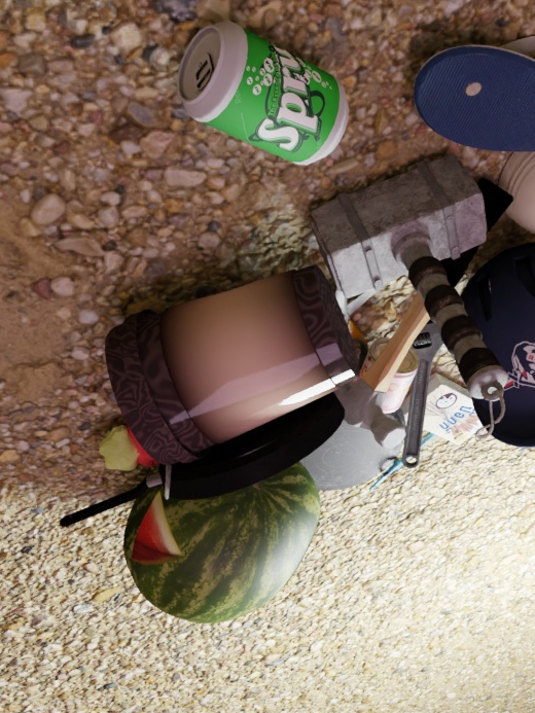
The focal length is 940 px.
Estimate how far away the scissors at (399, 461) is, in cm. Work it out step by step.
Edge pixels: (370, 490), (431, 433)
Physical span across the view ≈ 12.2 cm
Span in pixels = √((431 − 370)² + (490 − 433)²) = 83 px
Depth = focal length × physical span ÷ span in pixels = 940 × 12.2 ÷ 83 = 138.2 cm
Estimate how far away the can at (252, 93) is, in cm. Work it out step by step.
Edge pixels: (183, 56), (343, 135)
Physical span across the view ≈ 15.9 cm
Span in pixels = √((343 − 183)² + (135 − 56)²) = 178 px
Depth = focal length × physical span ÷ span in pixels = 940 × 15.9 ÷ 178 = 84.0 cm
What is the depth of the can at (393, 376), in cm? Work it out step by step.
Edge pixels: (409, 347), (384, 412)
Physical span across the view ≈ 8.9 cm
Span in pixels = √((409 − 384)² + (412 − 347)²) = 70 px
Depth = focal length × physical span ÷ span in pixels = 940 × 8.9 ÷ 70 = 119.5 cm
